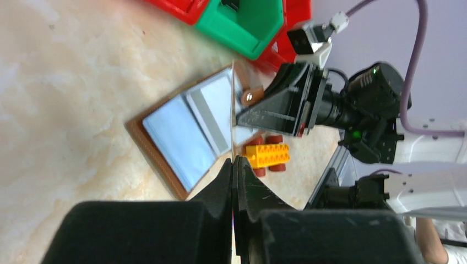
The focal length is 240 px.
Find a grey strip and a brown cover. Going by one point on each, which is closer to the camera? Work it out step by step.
Grey strip: at (196, 95), depth: about 27.6 cm
Brown cover: at (135, 127), depth: about 23.3 cm
Depths: 23.3 < 27.6
Closer to the camera: brown cover
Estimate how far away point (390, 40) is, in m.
0.640
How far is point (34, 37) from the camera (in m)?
0.179
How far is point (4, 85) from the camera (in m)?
0.163
